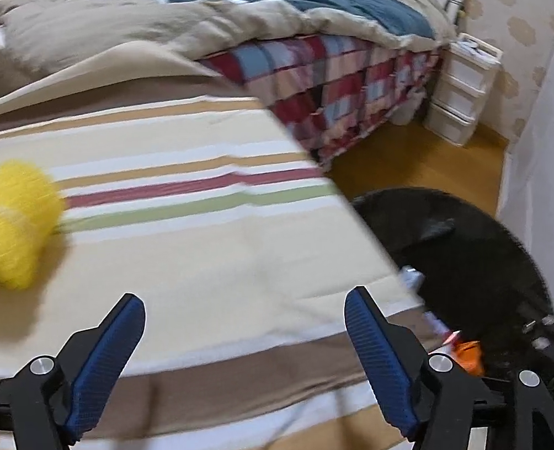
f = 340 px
How far away does the surface at (5, 18) sit from the point where this was shot?
That's 20.4 in.

What distance separates the surface at (16, 60) from the surface at (56, 57)?
Best guess: 6.0 in.

distance camera the surface at (416, 381)
Close to 2.9 in.

How far does the surface at (56, 57) lie from the point of view of this shot?
Somewhere near 13.7 in.

What depth would a depth sensor at the camera report for the surface at (57, 118)?
Its depth is about 10.1 in.

Give me the range from the camera to the surface at (16, 60).
15.5 in, roughly.

Can you tell how far the surface at (456, 111) is from the camera?
Looks like 61.1 in.

How far from the camera would you say the surface at (517, 187) is?
Roughly 41.3 in.

